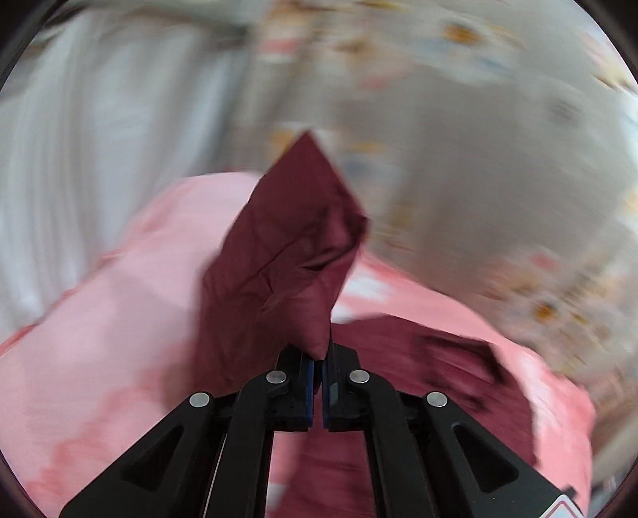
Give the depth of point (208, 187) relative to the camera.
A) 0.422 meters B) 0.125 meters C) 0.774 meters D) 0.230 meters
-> A)
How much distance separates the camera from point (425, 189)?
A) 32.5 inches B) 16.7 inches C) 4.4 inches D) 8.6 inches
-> B)
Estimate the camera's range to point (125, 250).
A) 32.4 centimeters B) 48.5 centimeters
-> A)
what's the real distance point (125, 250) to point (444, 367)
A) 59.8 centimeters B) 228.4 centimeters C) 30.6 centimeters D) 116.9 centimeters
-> A)
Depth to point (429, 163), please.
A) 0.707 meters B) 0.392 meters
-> B)
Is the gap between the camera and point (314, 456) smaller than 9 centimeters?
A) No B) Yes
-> A)
